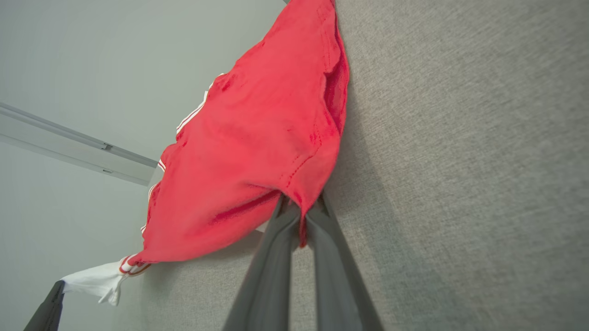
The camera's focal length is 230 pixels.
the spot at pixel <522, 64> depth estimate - 9.9 cm
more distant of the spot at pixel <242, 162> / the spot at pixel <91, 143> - The spot at pixel <91, 143>
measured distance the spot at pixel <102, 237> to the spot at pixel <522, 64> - 119.0 cm
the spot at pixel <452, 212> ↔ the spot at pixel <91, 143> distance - 132.8 cm
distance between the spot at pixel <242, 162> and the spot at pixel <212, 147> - 8.3 cm
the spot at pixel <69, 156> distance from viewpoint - 90.7 cm
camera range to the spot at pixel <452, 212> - 10.3 cm
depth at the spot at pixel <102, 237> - 86.1 cm
